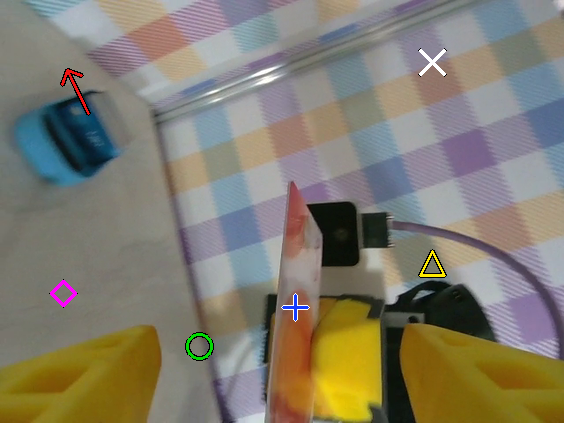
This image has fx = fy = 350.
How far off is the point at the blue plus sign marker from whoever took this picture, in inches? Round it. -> Roughly 5 inches
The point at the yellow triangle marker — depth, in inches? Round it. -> Roughly 29 inches
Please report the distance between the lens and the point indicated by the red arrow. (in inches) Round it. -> Roughly 22 inches
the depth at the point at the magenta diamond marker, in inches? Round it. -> Roughly 16 inches
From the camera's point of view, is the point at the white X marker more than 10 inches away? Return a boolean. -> True
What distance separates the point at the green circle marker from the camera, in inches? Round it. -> Roughly 27 inches
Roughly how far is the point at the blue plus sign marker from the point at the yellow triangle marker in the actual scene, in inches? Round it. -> Roughly 27 inches
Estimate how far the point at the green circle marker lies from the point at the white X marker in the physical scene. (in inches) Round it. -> Roughly 32 inches
